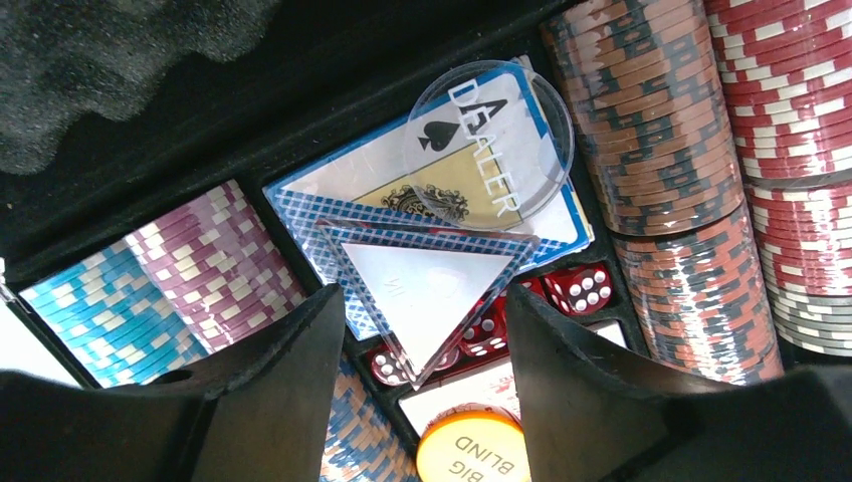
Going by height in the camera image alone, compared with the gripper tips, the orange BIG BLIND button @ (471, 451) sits lower.
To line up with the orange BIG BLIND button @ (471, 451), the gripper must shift right.
